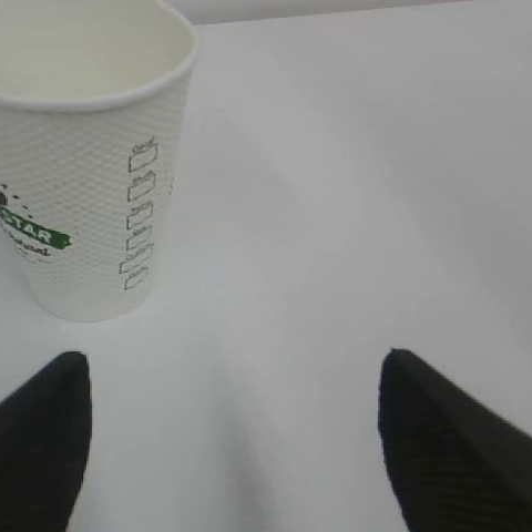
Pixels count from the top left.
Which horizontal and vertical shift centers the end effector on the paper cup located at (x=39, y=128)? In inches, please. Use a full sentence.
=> The lateral and vertical move bringing the gripper in line with the paper cup located at (x=39, y=128) is 2.2 in to the left and 1.9 in up.
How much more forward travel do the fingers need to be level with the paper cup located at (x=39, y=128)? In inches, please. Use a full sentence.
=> Moving straight along its axis, the tool tip reaches the level of the paper cup located at (x=39, y=128) after 2.1 in.
